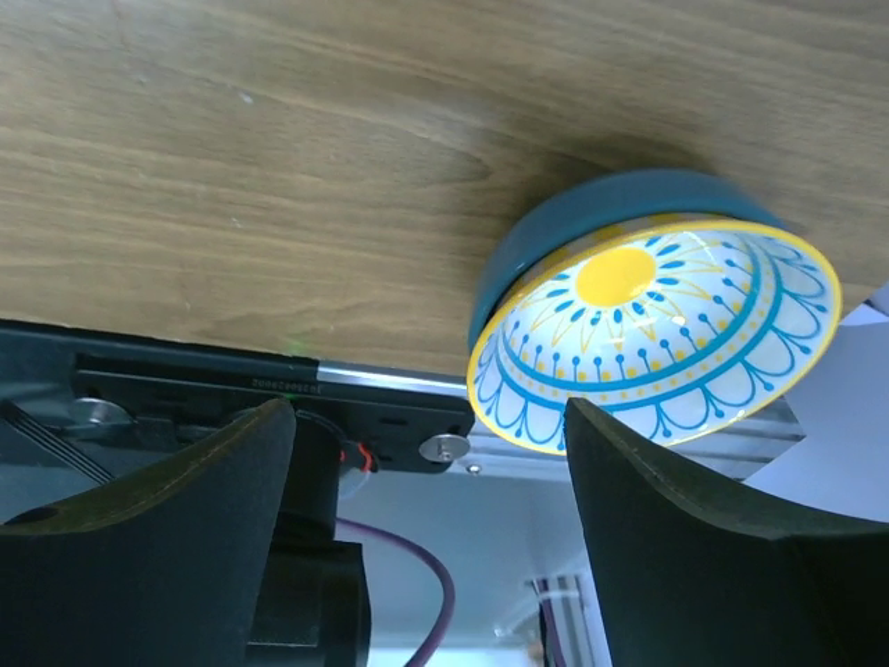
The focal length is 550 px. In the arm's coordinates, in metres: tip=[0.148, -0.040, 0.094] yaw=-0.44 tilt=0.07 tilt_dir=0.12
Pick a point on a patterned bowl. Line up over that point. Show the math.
Patterned bowl: pixel (653, 325)
Where the gripper would land: (418, 222)
Gap right in the picture ~ 0.097 m
Gap up in the picture ~ -0.045 m
Picture right, in the arm's axes = (cos(yaw), sin(yaw)) = (cos(-0.44), sin(-0.44)) = (0.905, -0.426)
Picture up, in the arm's axes = (-sin(yaw), cos(yaw)) = (0.426, 0.905)
Move = gap right * picture right + gap up * picture up = 0.097 * (0.905, -0.426) + (-0.045) * (0.426, 0.905) = (0.069, -0.082) m
New position = tip + move = (0.148, -0.040) + (0.069, -0.082) = (0.217, -0.122) m
Length of the move = sqrt(0.069**2 + (-0.082)**2) = 0.107 m
Lined up to begin with (within 0.02 m)? 0.107 >= 0.02, so no
